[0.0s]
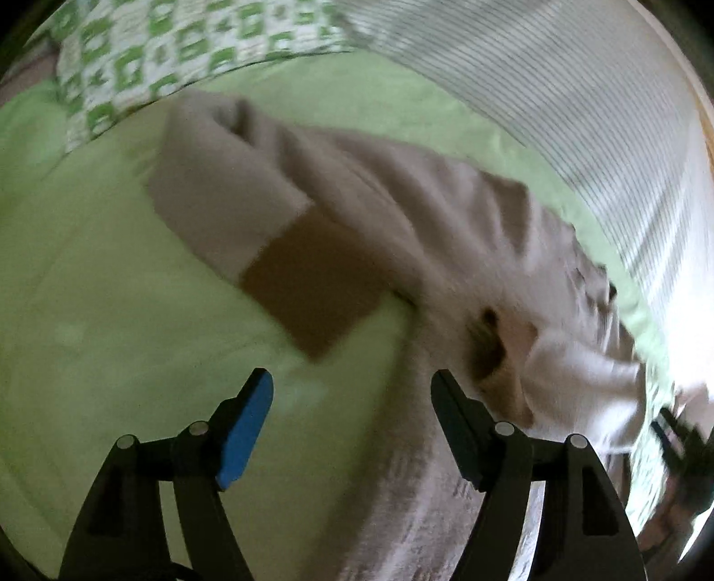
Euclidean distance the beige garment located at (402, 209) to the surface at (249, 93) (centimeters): 17.4
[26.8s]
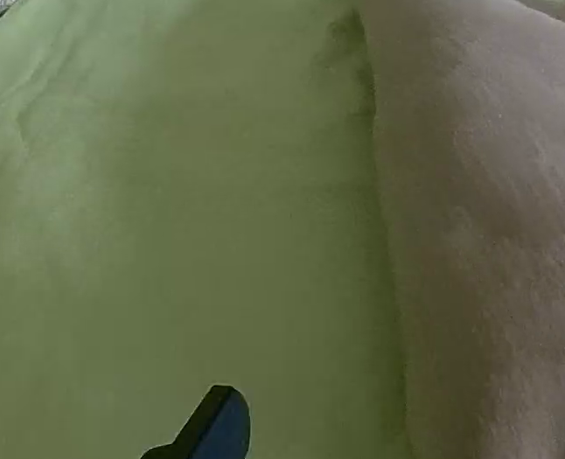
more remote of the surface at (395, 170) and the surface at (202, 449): surface at (395, 170)
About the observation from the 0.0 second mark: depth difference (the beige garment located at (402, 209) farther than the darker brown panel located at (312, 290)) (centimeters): 4.3
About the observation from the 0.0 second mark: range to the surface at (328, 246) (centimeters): 15.4
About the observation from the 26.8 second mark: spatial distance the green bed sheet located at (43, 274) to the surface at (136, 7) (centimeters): 18.7
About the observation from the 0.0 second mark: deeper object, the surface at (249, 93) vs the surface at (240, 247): surface at (249, 93)
